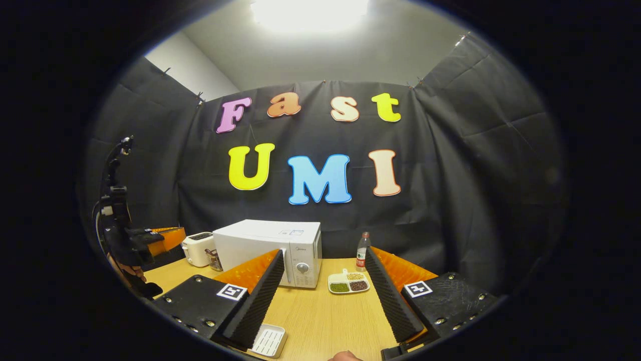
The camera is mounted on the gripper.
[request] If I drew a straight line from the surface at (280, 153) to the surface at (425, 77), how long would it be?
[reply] Around 121.7 cm
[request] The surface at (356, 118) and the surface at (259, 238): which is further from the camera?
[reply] The surface at (356, 118)
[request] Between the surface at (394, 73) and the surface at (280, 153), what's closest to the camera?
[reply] The surface at (280, 153)
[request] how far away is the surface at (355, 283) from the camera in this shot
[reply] Around 50.0 cm
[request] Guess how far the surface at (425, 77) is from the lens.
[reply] Around 74.1 cm
